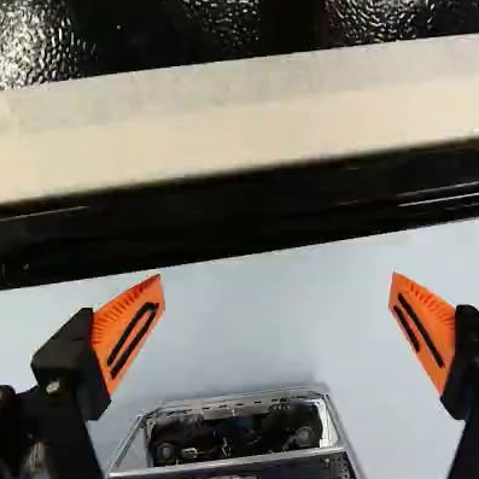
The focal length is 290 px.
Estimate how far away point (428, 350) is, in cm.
13.5
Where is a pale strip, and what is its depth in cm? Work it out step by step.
Location: (62, 139)
Endpoints: (268, 58), (283, 163)
Span in pixels = √((283 − 268)² + (163 − 58)²) = 106 px
Real span ≈ 5.0 cm
Depth = focal length × real span / span in pixels = 290 × 5.0 / 106 = 13.7 cm
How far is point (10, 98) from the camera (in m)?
0.127
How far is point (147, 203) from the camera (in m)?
0.135
